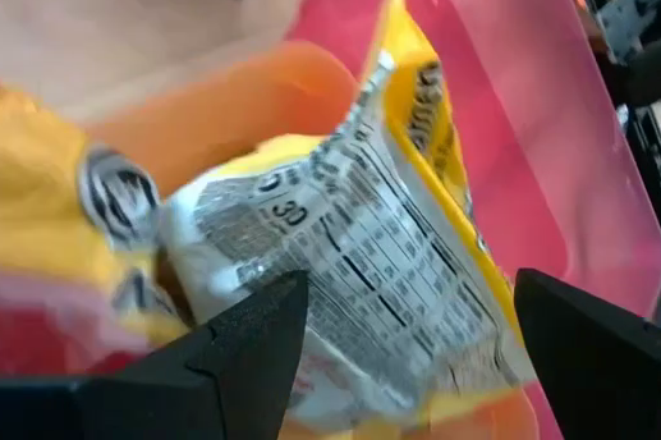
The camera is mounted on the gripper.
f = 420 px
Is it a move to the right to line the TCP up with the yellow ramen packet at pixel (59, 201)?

No

